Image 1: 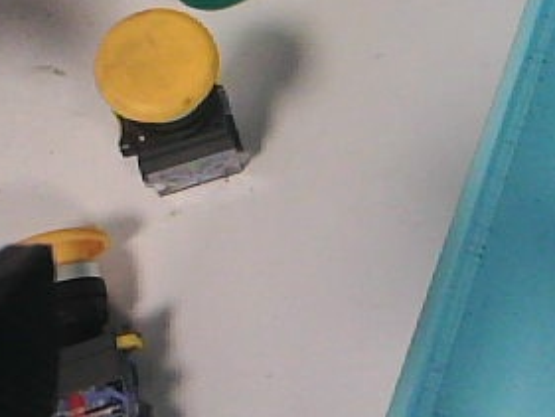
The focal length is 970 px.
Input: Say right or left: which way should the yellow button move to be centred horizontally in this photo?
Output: right
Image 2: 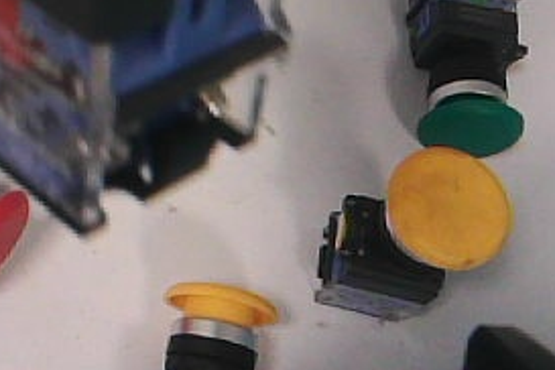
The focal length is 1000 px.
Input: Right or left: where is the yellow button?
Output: right
